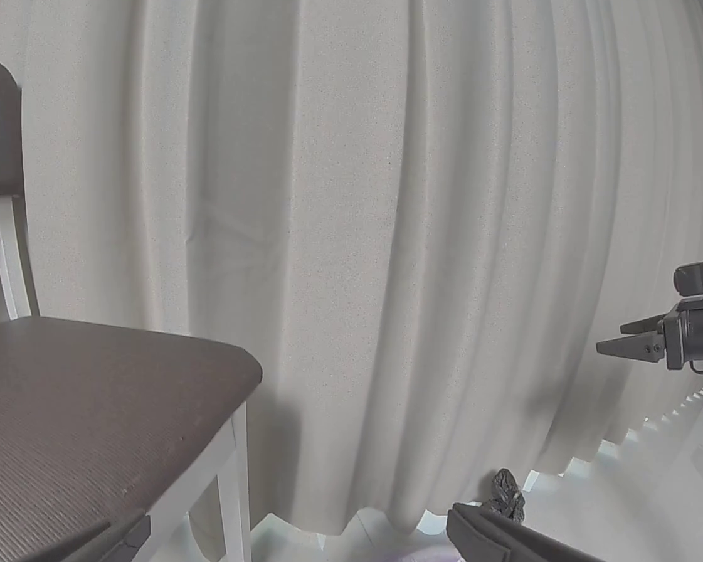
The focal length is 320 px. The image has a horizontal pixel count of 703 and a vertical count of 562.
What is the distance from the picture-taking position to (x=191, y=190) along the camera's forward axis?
293 mm

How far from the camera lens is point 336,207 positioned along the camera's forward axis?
412 millimetres

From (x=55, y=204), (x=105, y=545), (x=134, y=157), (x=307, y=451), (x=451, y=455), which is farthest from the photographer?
(x=451, y=455)

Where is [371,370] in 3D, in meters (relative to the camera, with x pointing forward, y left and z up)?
(0.426, -0.029, -0.117)

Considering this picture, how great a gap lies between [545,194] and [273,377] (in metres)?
0.508

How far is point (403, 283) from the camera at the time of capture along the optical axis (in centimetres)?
49.0

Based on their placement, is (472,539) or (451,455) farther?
(451,455)

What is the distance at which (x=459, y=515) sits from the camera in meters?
0.077

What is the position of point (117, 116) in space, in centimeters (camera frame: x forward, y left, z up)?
(33.1, 27.7, 22.3)

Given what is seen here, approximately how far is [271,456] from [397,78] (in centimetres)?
56.9

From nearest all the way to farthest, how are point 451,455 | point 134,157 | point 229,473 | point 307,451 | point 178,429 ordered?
point 178,429 → point 229,473 → point 134,157 → point 307,451 → point 451,455

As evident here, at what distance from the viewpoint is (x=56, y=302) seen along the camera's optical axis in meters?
0.324

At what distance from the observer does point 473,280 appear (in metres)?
0.441

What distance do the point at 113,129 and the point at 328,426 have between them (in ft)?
1.653

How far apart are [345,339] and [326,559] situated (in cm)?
41.7

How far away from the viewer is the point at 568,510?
2.050ft

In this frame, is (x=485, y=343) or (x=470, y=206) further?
(x=485, y=343)

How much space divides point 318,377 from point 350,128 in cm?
32.9

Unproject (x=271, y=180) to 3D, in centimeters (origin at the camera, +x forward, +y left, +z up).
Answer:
(39.1, 9.3, 12.5)

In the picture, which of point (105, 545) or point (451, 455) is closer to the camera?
point (105, 545)

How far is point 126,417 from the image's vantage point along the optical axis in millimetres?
137

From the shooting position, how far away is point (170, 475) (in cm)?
12.5

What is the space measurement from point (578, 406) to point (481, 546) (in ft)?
2.807
